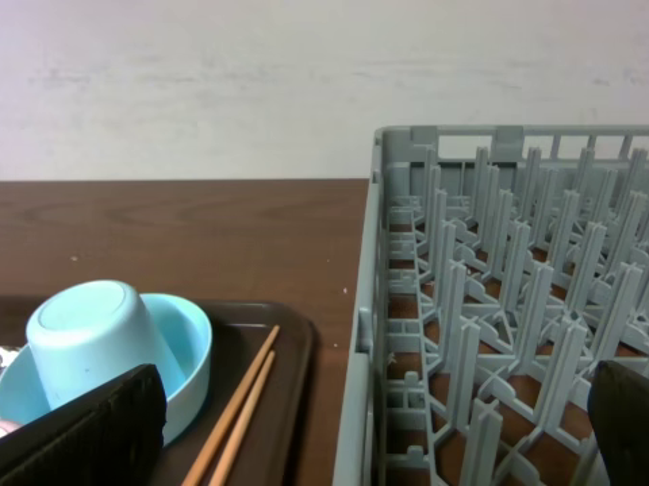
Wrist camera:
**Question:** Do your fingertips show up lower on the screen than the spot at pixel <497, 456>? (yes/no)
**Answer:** No.

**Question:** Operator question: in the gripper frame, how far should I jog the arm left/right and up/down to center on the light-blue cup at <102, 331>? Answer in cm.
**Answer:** 14.4 centimetres to the left, then 7.1 centimetres down.

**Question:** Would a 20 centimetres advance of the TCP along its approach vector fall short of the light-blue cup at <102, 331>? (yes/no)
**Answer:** No.

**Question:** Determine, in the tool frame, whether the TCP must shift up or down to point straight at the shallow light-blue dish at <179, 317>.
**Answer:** Down.

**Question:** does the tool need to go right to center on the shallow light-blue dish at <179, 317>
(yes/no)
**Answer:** No.

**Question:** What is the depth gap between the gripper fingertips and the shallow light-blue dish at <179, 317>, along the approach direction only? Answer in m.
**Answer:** 0.187 metres.

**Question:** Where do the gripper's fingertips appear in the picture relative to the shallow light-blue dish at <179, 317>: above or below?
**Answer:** Below.

